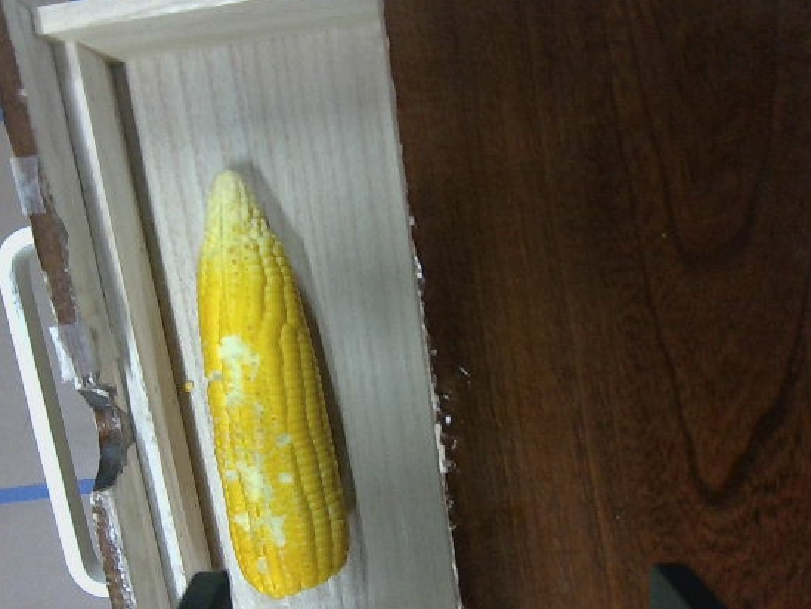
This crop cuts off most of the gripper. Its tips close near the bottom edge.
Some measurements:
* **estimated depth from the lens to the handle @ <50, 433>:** 0.299 m
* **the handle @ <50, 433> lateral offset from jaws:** 0.158 m to the left
